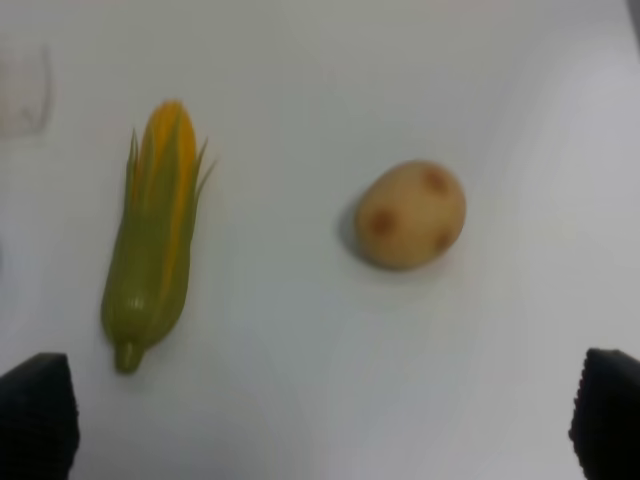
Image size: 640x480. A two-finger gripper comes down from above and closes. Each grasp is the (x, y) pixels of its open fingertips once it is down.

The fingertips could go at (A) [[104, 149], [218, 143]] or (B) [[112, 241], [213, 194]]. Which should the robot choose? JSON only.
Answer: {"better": "B", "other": "off_balance"}

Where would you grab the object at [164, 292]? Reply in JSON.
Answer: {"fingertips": [[113, 232], [209, 227]]}

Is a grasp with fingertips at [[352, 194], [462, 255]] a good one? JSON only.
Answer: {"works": true}

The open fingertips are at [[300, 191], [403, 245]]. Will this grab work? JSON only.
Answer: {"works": false, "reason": "finger_hits_object"}

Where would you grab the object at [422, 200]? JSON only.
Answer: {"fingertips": [[344, 204], [477, 233]]}

